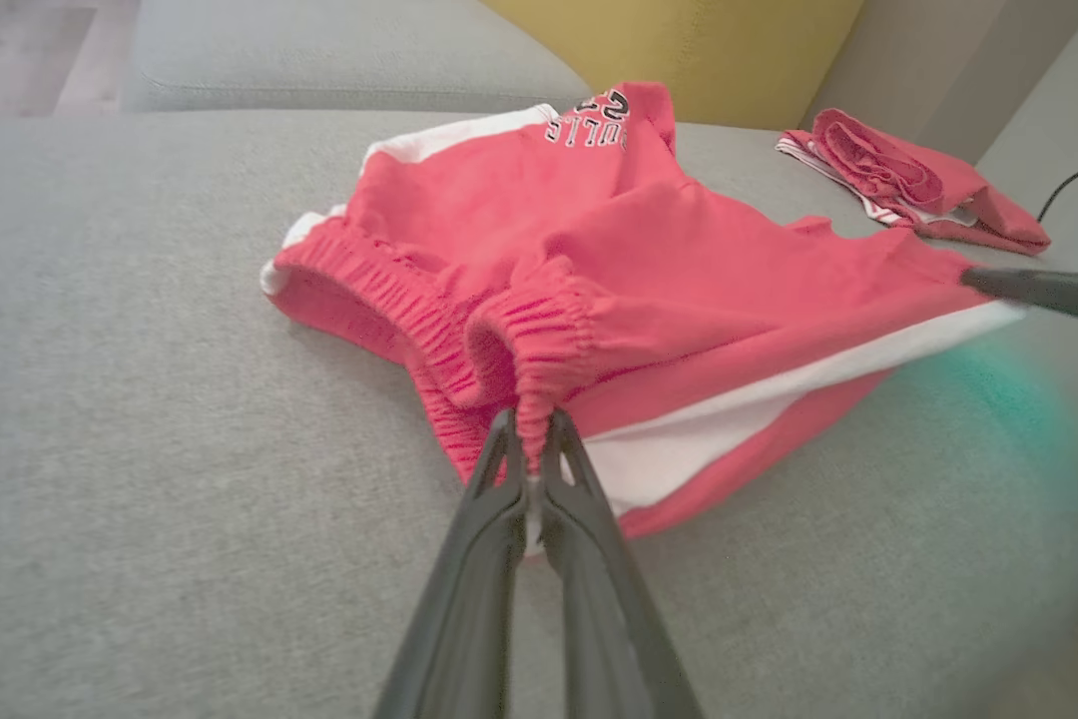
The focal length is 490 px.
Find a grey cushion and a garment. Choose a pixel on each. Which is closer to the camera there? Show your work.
Grey cushion: pixel (227, 53), depth ≈ 47.6 cm
Garment: pixel (923, 191), depth ≈ 37.4 cm
Depths: 37.4 < 47.6
Closer to the camera: garment
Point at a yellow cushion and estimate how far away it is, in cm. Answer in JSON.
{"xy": [742, 53], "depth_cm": 61.3}
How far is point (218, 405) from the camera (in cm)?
16.4
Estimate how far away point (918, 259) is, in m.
0.275
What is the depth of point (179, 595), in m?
0.128
